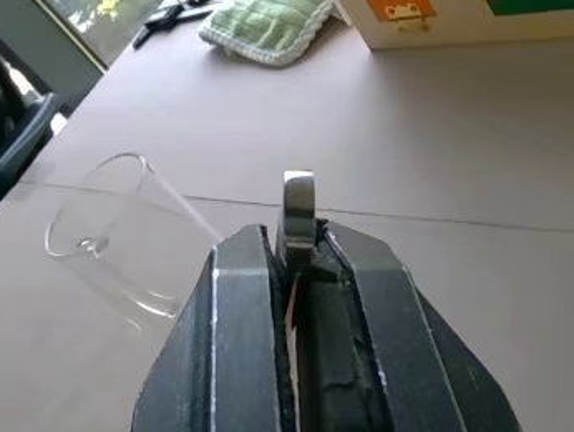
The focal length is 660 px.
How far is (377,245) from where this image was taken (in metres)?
0.088

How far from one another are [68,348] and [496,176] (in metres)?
0.299

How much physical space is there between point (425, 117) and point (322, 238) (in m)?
0.335

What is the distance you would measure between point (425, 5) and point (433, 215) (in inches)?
5.85

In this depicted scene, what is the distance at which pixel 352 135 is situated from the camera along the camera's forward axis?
441 millimetres

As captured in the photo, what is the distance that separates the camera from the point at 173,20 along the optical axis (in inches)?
31.40

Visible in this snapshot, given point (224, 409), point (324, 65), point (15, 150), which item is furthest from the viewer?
point (15, 150)

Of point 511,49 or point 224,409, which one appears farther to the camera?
point 511,49

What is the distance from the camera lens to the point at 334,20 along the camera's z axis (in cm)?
56.1

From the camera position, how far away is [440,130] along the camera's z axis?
396 millimetres

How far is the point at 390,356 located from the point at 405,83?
397 mm

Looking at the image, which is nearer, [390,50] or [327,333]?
[327,333]

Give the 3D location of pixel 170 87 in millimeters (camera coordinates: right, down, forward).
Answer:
(-122, -134, 673)

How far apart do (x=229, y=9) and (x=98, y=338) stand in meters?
0.345

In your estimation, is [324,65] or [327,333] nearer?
[327,333]

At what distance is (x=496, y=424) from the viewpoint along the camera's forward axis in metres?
0.064

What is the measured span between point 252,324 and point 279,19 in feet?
1.713

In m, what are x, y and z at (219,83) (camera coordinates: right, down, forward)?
(-0.063, -0.123, 0.607)

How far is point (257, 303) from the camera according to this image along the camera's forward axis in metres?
0.073

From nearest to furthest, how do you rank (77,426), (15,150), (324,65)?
(77,426) < (324,65) < (15,150)

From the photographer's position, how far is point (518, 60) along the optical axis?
1.302ft

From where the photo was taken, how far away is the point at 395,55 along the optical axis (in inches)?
18.77

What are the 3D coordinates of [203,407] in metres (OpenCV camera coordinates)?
(-0.008, 0.018, 0.062)
